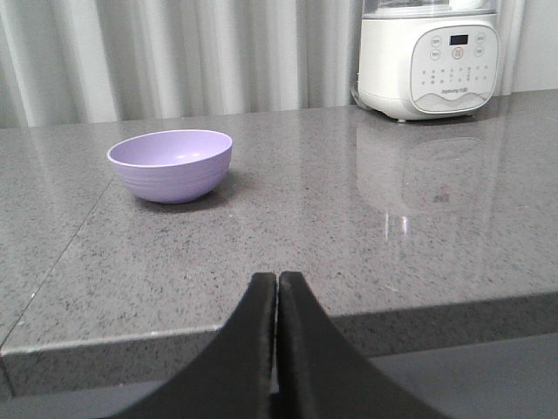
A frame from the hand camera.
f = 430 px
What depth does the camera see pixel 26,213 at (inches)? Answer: Looks like 18.6 inches.
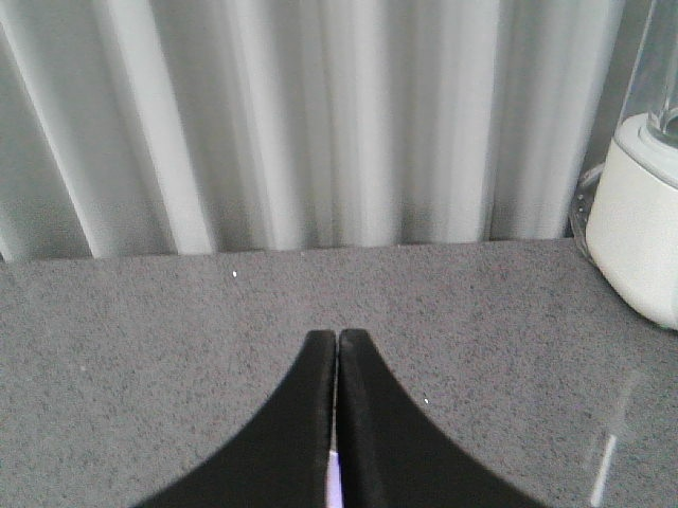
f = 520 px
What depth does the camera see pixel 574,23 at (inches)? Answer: Looks like 22.6 inches.
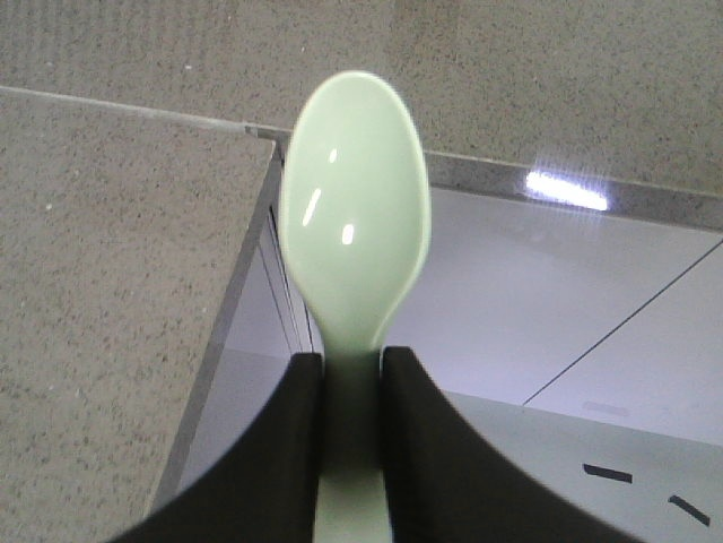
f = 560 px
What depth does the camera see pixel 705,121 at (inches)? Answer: Looks like 18.4 inches.
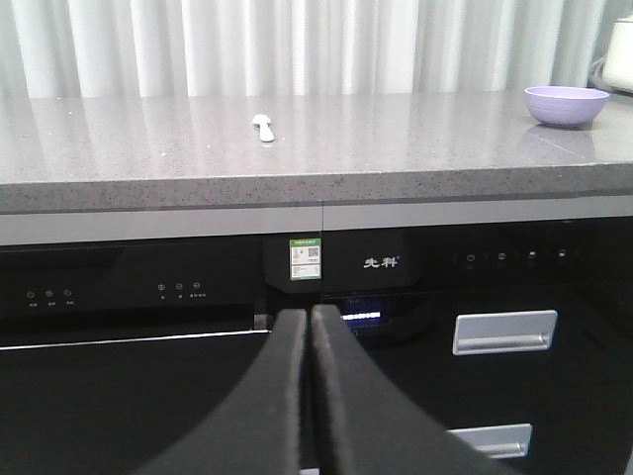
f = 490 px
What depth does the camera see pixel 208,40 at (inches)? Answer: Looks like 47.2 inches.
